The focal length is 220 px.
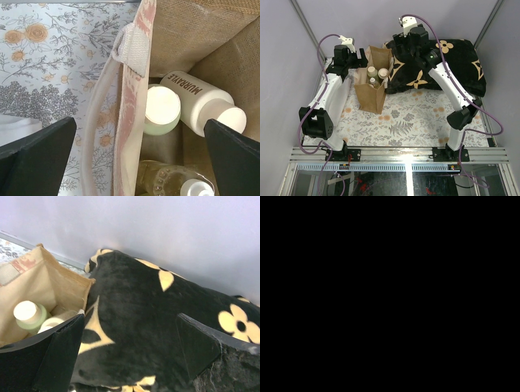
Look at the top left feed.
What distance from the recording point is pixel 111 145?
15.41 inches

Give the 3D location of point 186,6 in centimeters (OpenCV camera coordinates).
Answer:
(6.0, -9.8, 22.7)

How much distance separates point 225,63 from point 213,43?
0.133 ft

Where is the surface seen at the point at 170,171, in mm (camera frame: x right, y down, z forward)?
(47, 86, 250)

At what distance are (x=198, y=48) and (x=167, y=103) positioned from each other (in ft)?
0.296

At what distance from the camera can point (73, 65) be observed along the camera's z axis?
0.412 meters

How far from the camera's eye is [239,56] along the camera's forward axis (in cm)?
27.0

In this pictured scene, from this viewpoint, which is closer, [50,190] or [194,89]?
[50,190]

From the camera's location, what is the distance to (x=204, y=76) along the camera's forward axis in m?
0.354

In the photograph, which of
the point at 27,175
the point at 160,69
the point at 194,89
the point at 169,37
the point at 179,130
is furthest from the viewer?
the point at 179,130

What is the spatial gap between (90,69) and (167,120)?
21.6 cm

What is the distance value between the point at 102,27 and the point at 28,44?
14.3 centimetres

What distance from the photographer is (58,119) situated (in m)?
0.388

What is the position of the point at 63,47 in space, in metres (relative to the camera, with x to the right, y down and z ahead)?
(-0.126, -0.095, 0.417)

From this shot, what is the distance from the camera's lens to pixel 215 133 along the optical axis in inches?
5.09

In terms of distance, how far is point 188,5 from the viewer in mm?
225

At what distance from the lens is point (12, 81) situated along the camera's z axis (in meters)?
0.390

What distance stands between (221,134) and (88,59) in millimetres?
339

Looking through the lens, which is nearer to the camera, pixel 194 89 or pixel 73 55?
pixel 194 89

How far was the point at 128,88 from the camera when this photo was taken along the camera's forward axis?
0.614 feet

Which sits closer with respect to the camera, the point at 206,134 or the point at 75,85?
the point at 206,134

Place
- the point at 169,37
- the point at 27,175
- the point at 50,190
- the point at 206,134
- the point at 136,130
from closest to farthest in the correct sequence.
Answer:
the point at 27,175 < the point at 50,190 < the point at 206,134 < the point at 136,130 < the point at 169,37

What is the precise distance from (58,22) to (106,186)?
318 millimetres
